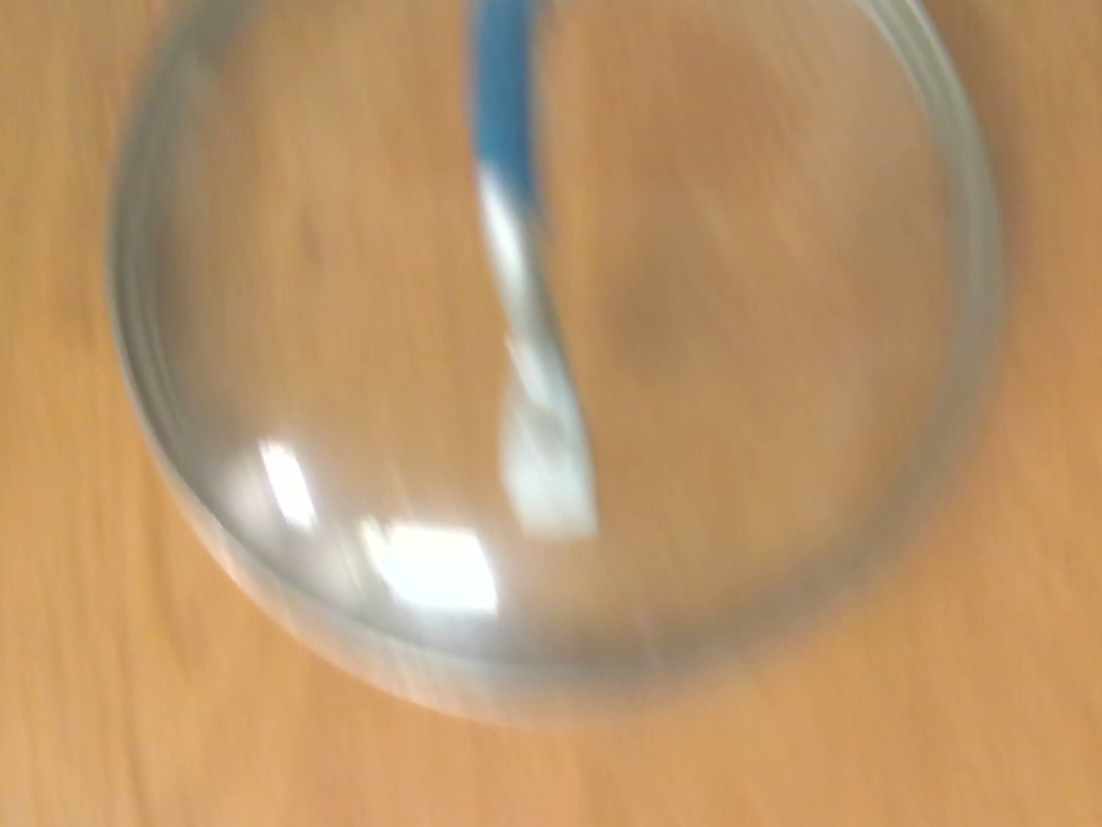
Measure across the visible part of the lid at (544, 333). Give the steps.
True size ≈ 16.5 cm
Edge pixels: (119, 333), (991, 333)
Apparent size = 991 - 119 = 872 px
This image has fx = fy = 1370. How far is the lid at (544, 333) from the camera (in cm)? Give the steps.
Distance = focal length × true size / apparent size = 1370 × 16.5 / 872 = 25.9 cm
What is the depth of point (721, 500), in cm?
25.8
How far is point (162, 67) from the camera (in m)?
0.269
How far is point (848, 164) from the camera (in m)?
0.266
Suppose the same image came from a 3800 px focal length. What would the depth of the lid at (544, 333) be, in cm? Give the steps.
Distance = focal length × true size / apparent size = 3800 × 16.5 / 872 = 71.9 cm
